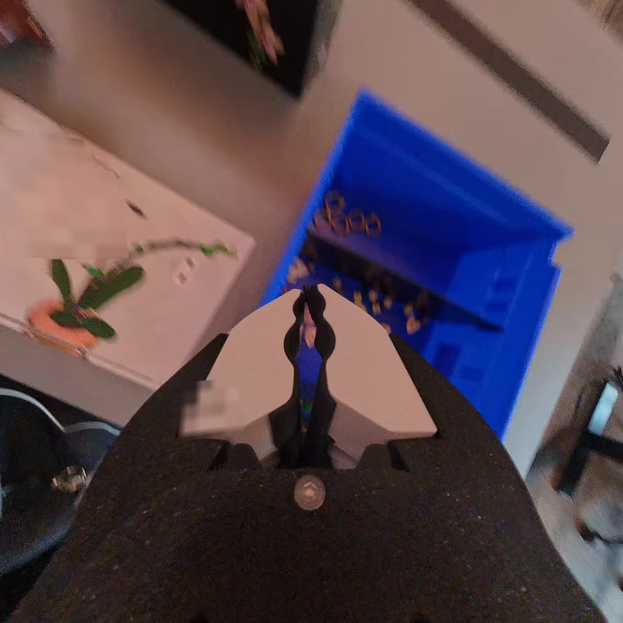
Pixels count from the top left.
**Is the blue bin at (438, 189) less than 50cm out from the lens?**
Yep.

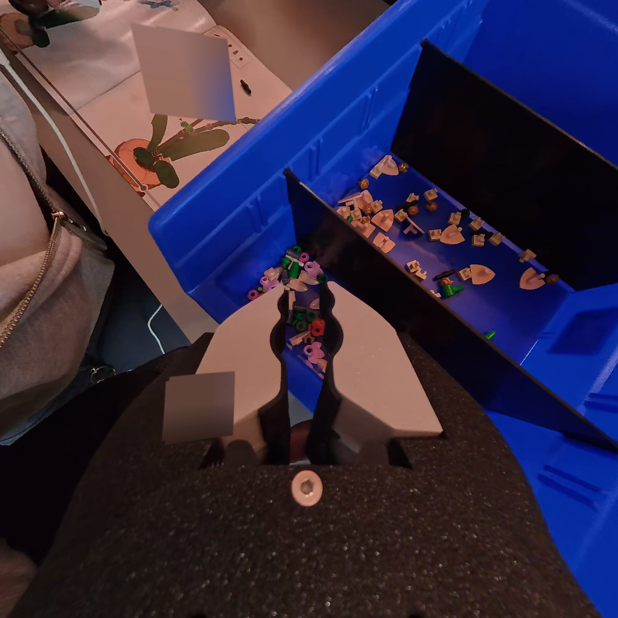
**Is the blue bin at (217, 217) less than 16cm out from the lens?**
Yep.

